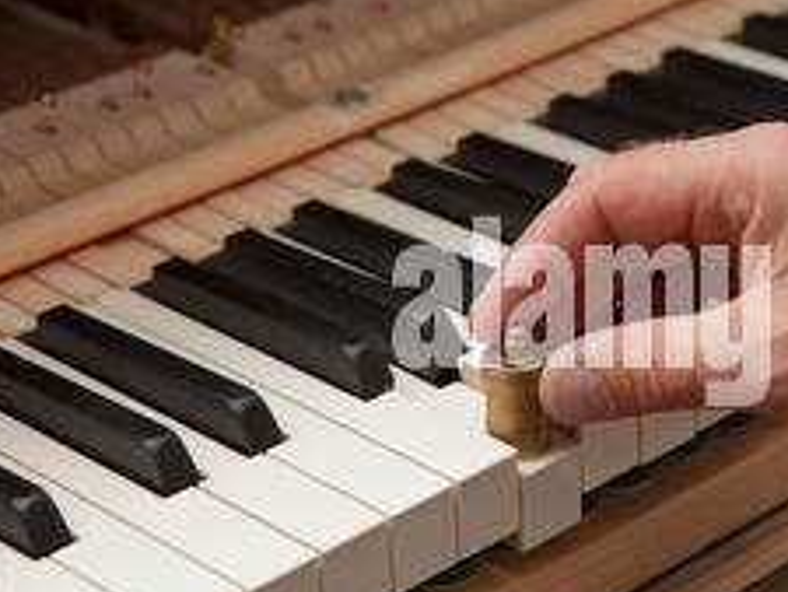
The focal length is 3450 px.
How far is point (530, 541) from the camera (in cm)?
95.7
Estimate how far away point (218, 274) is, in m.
1.027
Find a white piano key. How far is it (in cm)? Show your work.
Pixel: (351, 415)
Endpoints: (106, 296), (520, 513)
Size in pixels = sqrt((520 - 106)^2 + (513 - 296)^2) = 467 px
Real size: about 12.8 cm
Depth = focal length * real size / size in pixels = 3450 * 12.8 / 467 = 94.6 cm
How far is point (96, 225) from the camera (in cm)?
105.1
